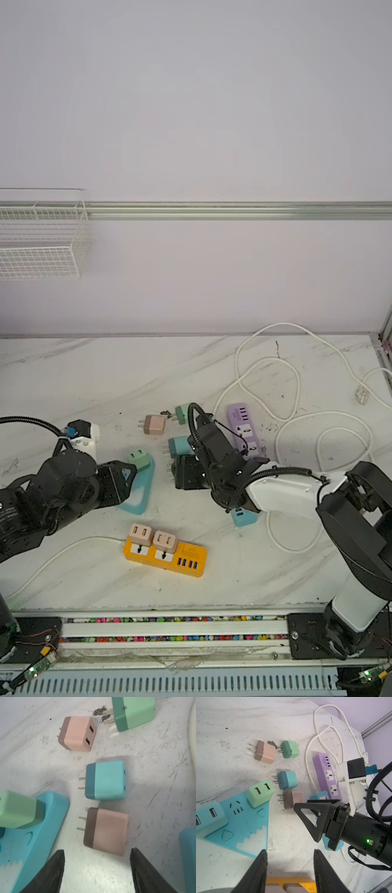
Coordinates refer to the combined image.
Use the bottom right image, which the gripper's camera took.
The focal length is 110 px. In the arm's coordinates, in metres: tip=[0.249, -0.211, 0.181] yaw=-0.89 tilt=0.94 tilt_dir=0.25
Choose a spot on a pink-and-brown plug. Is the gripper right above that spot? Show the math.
Pink-and-brown plug: pixel (292, 799)
Spot straight below the gripper: (257, 847)
Error right in the picture ~ 0.081 m
Error up in the picture ~ 0.097 m
Picture right, in the arm's axes = (cos(yaw), sin(yaw)) = (cos(-0.89), sin(-0.89)) = (0.629, -0.777)
Picture up, in the arm's axes = (-sin(yaw), cos(yaw)) = (0.777, 0.629)
Move = error right * picture right + error up * picture up = 0.081 * (0.629, -0.777) + 0.097 * (0.777, 0.629) = (0.126, -0.002) m
New position = tip + move = (0.249, -0.211) + (0.126, -0.002) = (0.375, -0.213) m
Distance to move = sqrt(0.126**2 + (-0.002)**2) = 0.126 m
Lined up (within 0.02 m)? 0.126 >= 0.02, so no
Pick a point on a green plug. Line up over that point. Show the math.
Green plug: pixel (260, 793)
Spot straight below the gripper: (257, 847)
Error right in the picture ~ -0.012 m (measured parallel to the ground, though from here the point appears right of the landing spot)
Error up in the picture ~ 0.078 m
Picture right, in the arm's axes = (cos(yaw), sin(yaw)) = (cos(-0.89), sin(-0.89)) = (0.629, -0.777)
Picture up, in the arm's axes = (-sin(yaw), cos(yaw)) = (0.777, 0.629)
Move = error right * picture right + error up * picture up = -0.012 * (0.629, -0.777) + 0.078 * (0.777, 0.629) = (0.053, 0.058) m
New position = tip + move = (0.249, -0.211) + (0.053, 0.058) = (0.302, -0.153) m
Distance to move = sqrt(0.053**2 + 0.058**2) = 0.079 m
Already lined up (within 0.02 m)? 0.079 >= 0.02, so no
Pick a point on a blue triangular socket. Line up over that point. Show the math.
Blue triangular socket: pixel (243, 826)
Spot straight below the gripper: (257, 847)
Error right in the picture ~ -0.025 m
Error up in the picture ~ 0.032 m
Picture right, in the arm's axes = (cos(yaw), sin(yaw)) = (cos(-0.89), sin(-0.89)) = (0.629, -0.777)
Picture up, in the arm's axes = (-sin(yaw), cos(yaw)) = (0.777, 0.629)
Move = error right * picture right + error up * picture up = -0.025 * (0.629, -0.777) + 0.032 * (0.777, 0.629) = (0.009, 0.040) m
New position = tip + move = (0.249, -0.211) + (0.009, 0.040) = (0.258, -0.171) m
Distance to move = sqrt(0.009**2 + 0.040**2) = 0.041 m
Already lined up (within 0.02 m)? 0.041 >= 0.02, so no
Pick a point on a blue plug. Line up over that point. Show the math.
Blue plug: pixel (204, 819)
Spot straight below the gripper: (257, 847)
Error right in the picture ~ -0.077 m
Error up in the picture ~ 0.035 m
Picture right, in the arm's axes = (cos(yaw), sin(yaw)) = (cos(-0.89), sin(-0.89)) = (0.629, -0.777)
Picture up, in the arm's axes = (-sin(yaw), cos(yaw)) = (0.777, 0.629)
Move = error right * picture right + error up * picture up = -0.077 * (0.629, -0.777) + 0.035 * (0.777, 0.629) = (-0.021, 0.082) m
New position = tip + move = (0.249, -0.211) + (-0.021, 0.082) = (0.228, -0.129) m
Distance to move = sqrt((-0.021)**2 + 0.082**2) = 0.085 m
Already lined up (within 0.02 m)? 0.085 >= 0.02, so no
